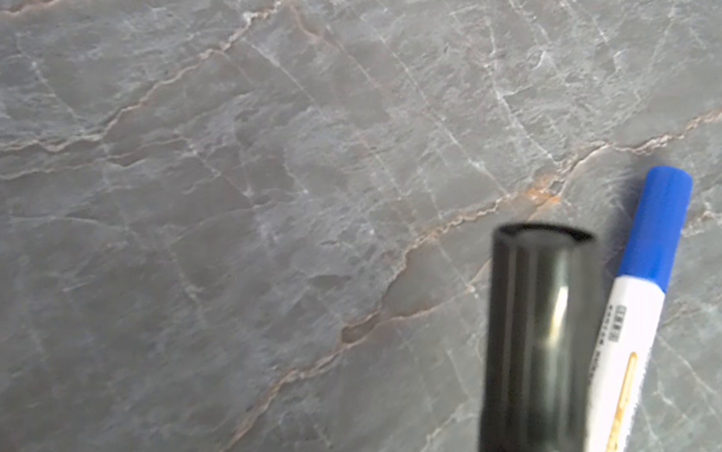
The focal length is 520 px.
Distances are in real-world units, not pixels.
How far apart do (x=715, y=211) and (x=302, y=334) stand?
0.133m

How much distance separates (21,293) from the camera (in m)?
0.135

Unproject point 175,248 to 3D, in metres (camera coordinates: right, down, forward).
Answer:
(-0.045, 0.005, 0.139)

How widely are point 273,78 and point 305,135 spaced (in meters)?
0.018

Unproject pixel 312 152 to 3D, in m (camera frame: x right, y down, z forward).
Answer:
(-0.012, -0.019, 0.147)

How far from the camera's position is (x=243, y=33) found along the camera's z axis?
0.493 feet

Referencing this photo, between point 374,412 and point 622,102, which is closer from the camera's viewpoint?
point 374,412

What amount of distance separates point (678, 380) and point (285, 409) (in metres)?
0.112

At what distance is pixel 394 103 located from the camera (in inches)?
5.95

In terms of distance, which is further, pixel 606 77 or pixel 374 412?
pixel 606 77

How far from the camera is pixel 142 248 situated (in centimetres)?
13.9

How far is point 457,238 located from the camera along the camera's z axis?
14.6cm

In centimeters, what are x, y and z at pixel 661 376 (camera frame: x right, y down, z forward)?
(8.8, 4.1, 14.5)

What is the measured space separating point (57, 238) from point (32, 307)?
0.62 inches

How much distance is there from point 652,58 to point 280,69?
121 millimetres

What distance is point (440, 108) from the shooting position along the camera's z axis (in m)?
0.152

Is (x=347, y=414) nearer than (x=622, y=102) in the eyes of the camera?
Yes

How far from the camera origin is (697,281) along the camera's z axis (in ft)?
0.496

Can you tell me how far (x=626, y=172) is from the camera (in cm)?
15.5

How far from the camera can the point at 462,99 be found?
15.3cm
